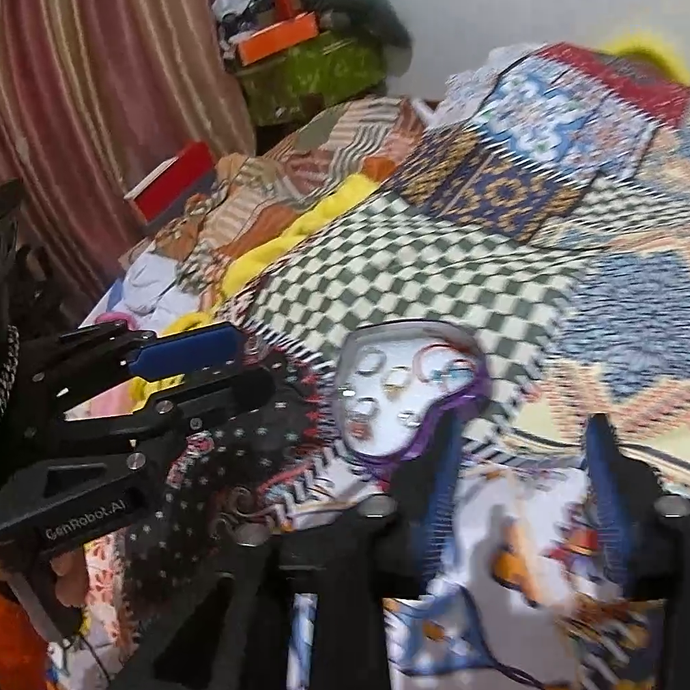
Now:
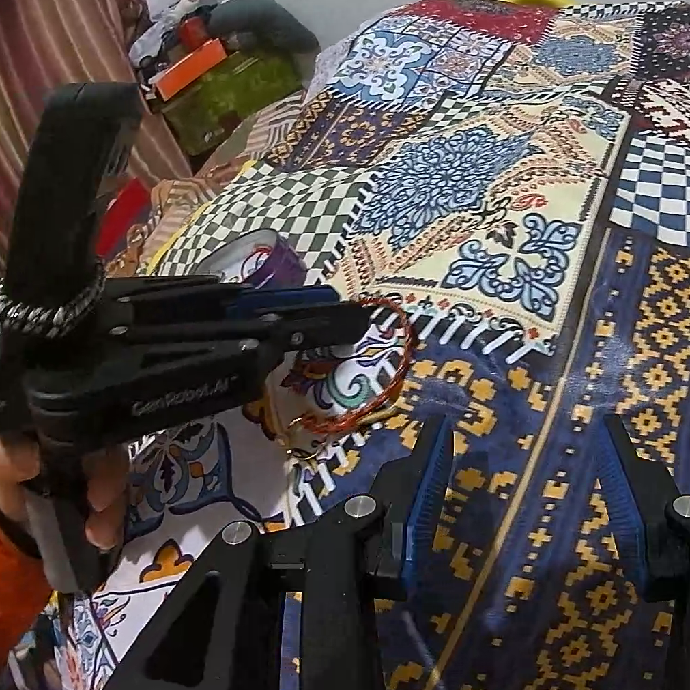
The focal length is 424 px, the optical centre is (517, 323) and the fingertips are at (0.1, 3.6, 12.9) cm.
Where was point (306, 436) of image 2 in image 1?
[578, 608]
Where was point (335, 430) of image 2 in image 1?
[612, 605]
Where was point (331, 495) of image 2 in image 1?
[629, 667]
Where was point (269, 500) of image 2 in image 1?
[545, 669]
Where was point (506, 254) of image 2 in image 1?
out of view
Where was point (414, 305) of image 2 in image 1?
[676, 486]
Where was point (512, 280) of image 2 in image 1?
out of view
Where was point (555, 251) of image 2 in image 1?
out of view
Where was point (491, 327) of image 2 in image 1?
out of view
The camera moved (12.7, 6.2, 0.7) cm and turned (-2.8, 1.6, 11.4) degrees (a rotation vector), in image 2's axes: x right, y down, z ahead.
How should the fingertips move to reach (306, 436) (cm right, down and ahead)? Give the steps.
Same point in image 1: (578, 608)
Lens distortion: too large to triangulate
Depth by eye: about 14.8 cm
Right of the camera: about -8.4 cm
Down from the camera: about 4.5 cm
Offset = (right, down, depth) - fingertips = (-8.4, 4.5, 14.8) - (0.1, 3.6, 12.9) = (-8.5, 0.9, 1.9) cm
Would the fingertips close on that exact spot? no
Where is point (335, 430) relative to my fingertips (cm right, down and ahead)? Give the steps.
Same point in image 1: (612, 605)
Lens distortion: too large to triangulate
Depth by eye: about 14.8 cm
Right of the camera: about -7.0 cm
Down from the camera: about 4.1 cm
Offset = (right, down, depth) - fingertips = (-7.0, 4.1, 14.8) - (0.1, 3.6, 12.9) = (-7.1, 0.5, 1.9) cm
Would the fingertips close on that exact spot? no
